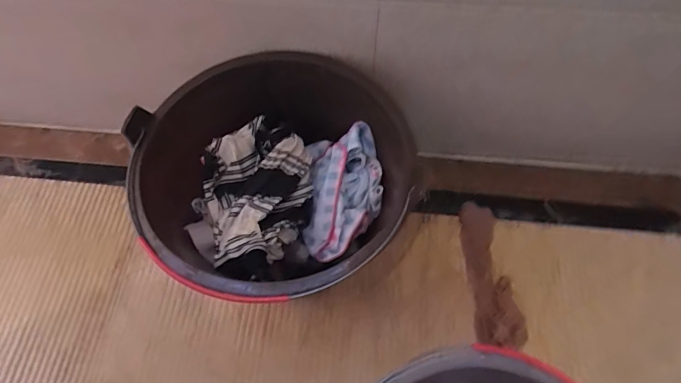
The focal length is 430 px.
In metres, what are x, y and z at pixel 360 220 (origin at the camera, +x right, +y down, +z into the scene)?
(0.021, 0.030, 0.444)

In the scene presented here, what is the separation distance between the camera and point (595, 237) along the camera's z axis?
53.9 centimetres

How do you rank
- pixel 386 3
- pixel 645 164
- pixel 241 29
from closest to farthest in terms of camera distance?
1. pixel 386 3
2. pixel 241 29
3. pixel 645 164

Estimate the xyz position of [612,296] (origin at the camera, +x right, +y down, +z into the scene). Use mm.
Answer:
(322, 124, 511)

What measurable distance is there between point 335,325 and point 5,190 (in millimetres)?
475

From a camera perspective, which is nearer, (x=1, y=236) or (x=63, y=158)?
(x=1, y=236)

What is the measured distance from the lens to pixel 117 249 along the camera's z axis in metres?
0.548

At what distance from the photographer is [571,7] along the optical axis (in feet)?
1.255

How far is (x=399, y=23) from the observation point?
402 mm

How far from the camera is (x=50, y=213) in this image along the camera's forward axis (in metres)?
0.560

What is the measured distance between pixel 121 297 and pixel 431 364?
38.6 centimetres

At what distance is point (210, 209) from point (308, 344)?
0.193 metres

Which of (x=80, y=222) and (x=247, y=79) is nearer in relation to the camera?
(x=247, y=79)

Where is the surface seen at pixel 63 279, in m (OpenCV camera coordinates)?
(-0.344, 0.109, 0.535)

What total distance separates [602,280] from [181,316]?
50.8 cm

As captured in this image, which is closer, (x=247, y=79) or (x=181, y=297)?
(x=247, y=79)

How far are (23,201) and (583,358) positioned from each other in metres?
0.718

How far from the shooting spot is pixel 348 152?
0.453m

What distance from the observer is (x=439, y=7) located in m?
0.385

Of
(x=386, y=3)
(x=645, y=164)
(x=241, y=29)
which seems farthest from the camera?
(x=645, y=164)

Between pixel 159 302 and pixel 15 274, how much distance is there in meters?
0.190

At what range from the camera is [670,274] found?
514 mm

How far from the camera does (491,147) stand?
591 mm
